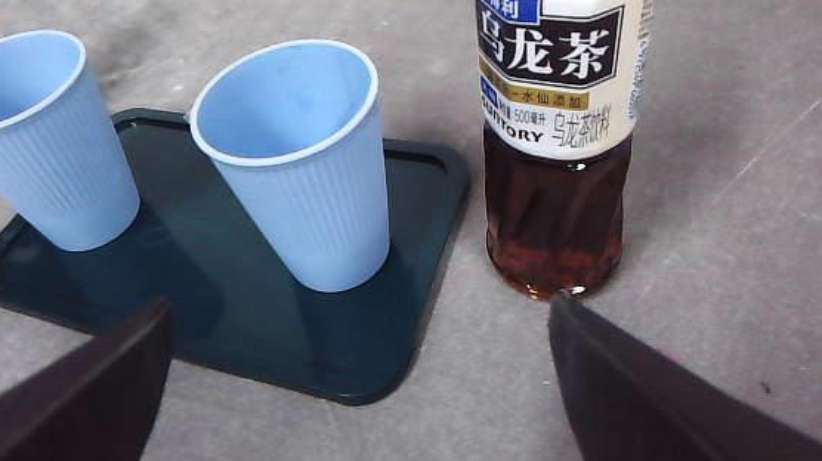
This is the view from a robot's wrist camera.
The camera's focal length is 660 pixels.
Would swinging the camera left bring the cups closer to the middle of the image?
yes
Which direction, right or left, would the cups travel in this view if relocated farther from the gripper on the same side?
left
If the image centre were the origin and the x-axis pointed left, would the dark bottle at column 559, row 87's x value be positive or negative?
negative
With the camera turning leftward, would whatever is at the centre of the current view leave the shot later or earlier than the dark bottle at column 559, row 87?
later
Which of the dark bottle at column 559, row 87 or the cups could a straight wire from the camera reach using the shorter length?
the dark bottle
